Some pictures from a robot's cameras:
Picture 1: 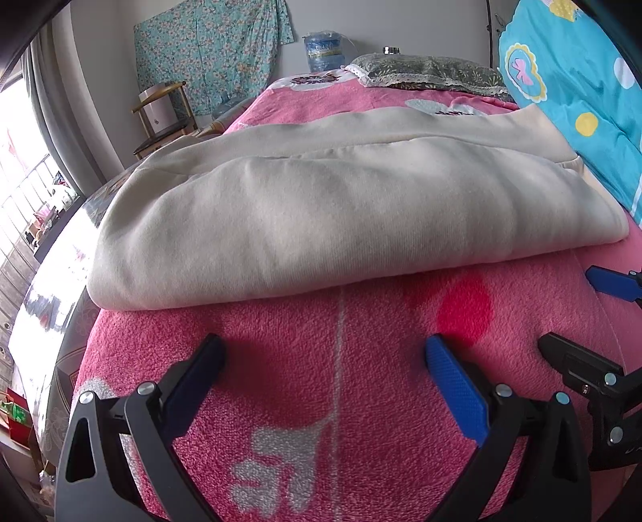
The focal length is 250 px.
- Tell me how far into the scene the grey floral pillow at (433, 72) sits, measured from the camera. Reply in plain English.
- The camera is 398 millimeters from the grey floral pillow at (433, 72).
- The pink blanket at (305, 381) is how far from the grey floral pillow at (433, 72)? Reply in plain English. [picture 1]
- 650 millimeters or so.
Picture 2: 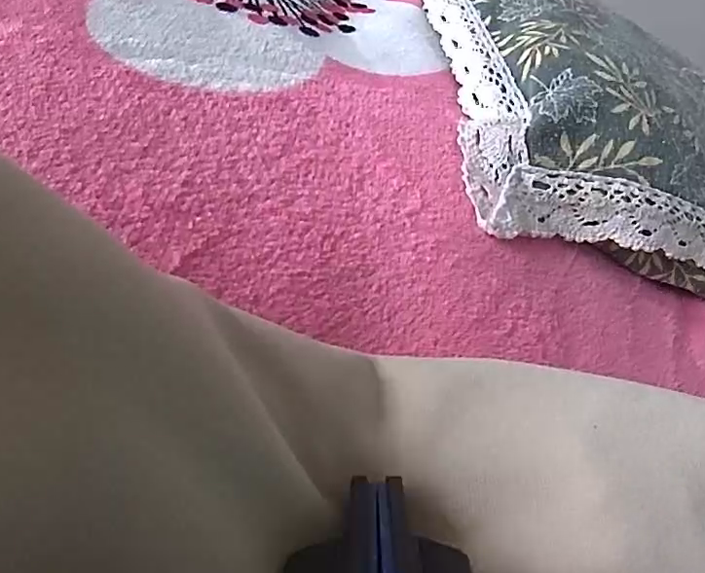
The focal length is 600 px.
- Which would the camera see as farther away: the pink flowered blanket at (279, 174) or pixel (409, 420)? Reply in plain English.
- Farther: the pink flowered blanket at (279, 174)
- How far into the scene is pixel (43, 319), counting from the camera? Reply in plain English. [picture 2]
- Estimated at 90 millimeters.
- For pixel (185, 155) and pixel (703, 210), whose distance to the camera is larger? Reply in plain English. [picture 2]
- The farther one is pixel (703, 210).
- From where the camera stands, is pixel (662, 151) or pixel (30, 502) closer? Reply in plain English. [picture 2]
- It looks like pixel (30, 502) is nearer.
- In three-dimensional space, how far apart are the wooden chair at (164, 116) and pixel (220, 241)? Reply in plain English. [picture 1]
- Just about 2086 millimeters.
